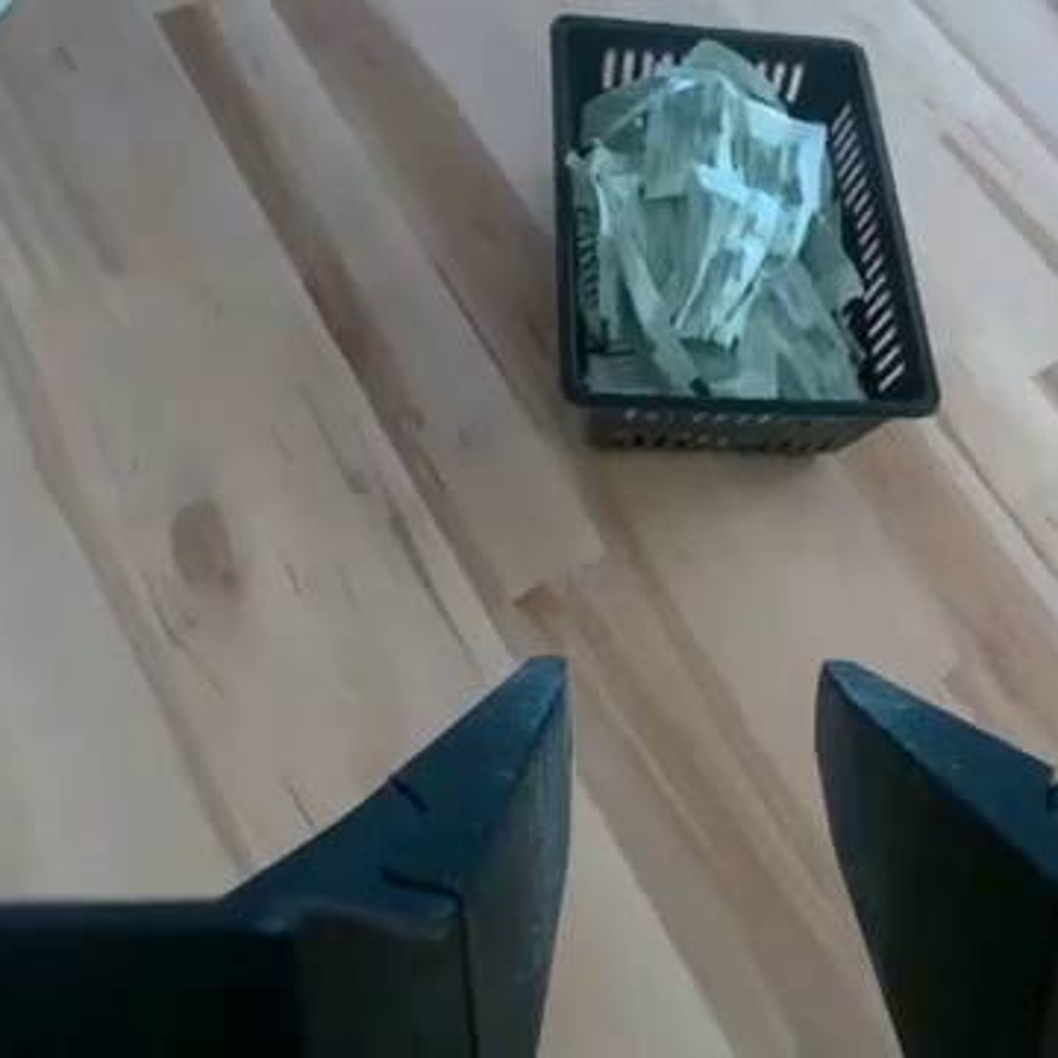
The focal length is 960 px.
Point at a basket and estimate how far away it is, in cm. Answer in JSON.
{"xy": [609, 54], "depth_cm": 32.8}
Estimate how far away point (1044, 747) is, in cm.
30.0
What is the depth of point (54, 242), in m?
0.324
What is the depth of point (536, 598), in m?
0.297
